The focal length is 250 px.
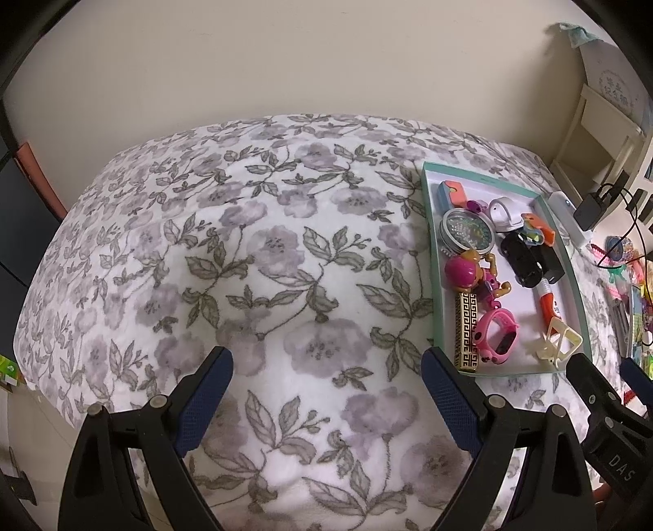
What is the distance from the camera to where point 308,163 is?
37.1cm

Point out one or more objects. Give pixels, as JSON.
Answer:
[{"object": "box", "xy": [582, 311]}]

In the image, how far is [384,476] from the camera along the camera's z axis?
16.6 centimetres

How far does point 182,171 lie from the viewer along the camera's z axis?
400mm

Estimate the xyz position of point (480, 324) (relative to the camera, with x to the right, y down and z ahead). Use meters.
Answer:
(0.144, 0.040, 0.200)

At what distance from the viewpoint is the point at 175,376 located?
21.5 cm

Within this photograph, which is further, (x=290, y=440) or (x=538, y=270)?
(x=538, y=270)

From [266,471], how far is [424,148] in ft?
1.711

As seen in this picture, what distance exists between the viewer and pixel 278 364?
0.223 metres

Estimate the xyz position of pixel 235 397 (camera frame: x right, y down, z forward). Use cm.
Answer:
(-8.5, 10.9, 20.7)

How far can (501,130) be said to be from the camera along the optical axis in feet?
1.387

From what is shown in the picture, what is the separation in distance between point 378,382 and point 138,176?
0.613 metres

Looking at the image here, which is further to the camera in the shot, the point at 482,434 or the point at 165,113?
the point at 165,113

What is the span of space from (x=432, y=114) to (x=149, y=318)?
2.144ft

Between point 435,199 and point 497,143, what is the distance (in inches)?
13.54

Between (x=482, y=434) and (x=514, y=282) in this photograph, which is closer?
(x=482, y=434)

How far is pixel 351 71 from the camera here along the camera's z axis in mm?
393

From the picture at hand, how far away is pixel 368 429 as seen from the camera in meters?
0.190
